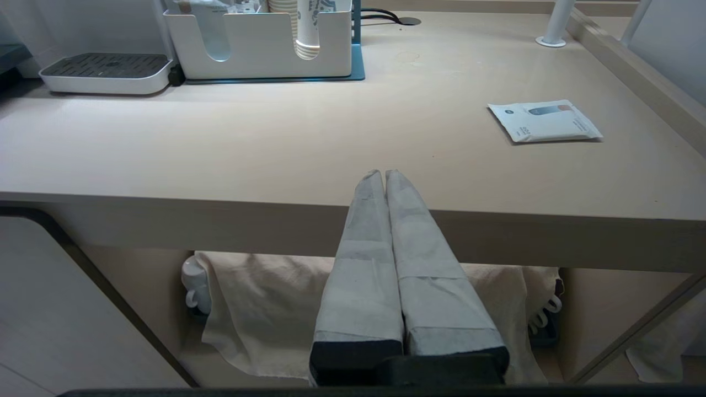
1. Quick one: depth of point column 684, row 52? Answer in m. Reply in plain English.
The range from the camera to point column 684, row 52 is 0.536m.
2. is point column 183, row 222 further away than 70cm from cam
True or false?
False
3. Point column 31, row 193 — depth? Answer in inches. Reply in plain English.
Point column 31, row 193 is at a depth of 16.0in.
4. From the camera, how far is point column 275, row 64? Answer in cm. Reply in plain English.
The estimated depth of point column 275, row 64 from the camera is 57.8cm.
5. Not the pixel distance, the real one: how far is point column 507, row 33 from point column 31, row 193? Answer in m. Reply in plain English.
Taking depth into account, point column 507, row 33 and point column 31, row 193 are 0.853m apart.
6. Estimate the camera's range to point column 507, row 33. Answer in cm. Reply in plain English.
From the viewpoint of this photo, point column 507, row 33 is 75.5cm away.
